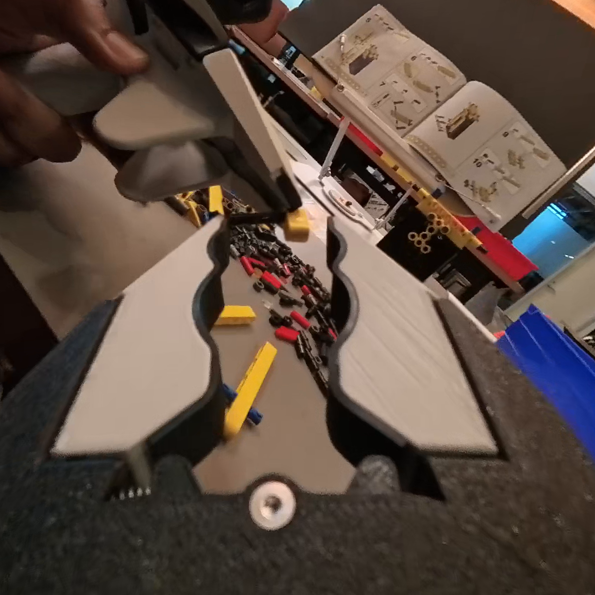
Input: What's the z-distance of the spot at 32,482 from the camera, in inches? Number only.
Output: 2.4
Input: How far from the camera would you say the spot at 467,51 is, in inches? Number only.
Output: 20.6
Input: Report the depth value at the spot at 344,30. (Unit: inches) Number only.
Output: 21.6
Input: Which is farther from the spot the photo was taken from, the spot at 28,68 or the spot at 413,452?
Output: spot at 28,68
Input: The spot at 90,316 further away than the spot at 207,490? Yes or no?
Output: no
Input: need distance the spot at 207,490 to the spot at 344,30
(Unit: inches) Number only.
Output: 24.7
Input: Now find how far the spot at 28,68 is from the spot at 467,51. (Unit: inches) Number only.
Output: 22.5
